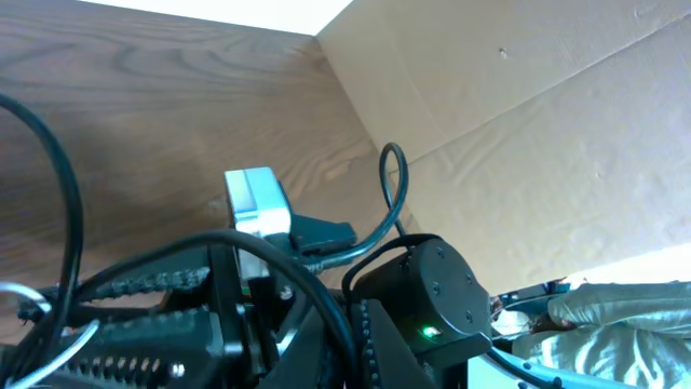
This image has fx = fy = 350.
Locate a cardboard wall and estimate the distance from the camera (cm).
[507, 119], 75.9 centimeters
Q: distance between the surface at [21, 130] and the surface at [579, 265], in cm?
About 96.8 centimeters.
